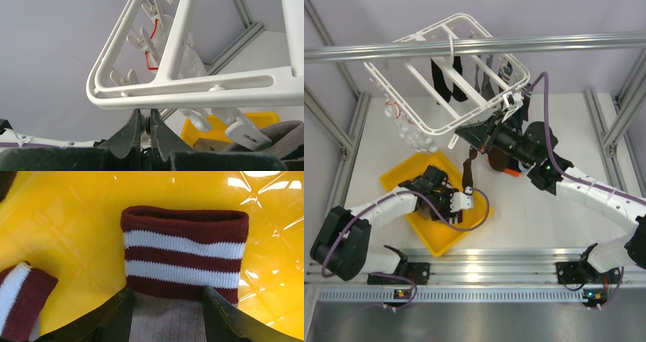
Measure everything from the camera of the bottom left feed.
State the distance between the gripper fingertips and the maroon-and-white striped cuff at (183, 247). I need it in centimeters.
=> Something like 3.3 cm.
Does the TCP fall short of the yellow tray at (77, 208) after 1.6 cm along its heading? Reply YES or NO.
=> YES
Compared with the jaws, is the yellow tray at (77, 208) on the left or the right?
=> Hmm, left.
